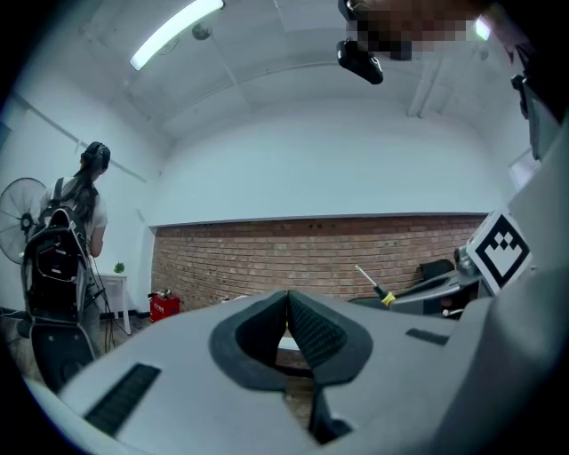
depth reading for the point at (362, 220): 103.5 centimetres
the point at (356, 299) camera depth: 88.6 centimetres
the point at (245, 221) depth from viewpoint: 126.9 centimetres
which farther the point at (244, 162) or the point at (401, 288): the point at (244, 162)
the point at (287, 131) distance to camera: 125.0 centimetres
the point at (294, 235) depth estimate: 113.1 centimetres
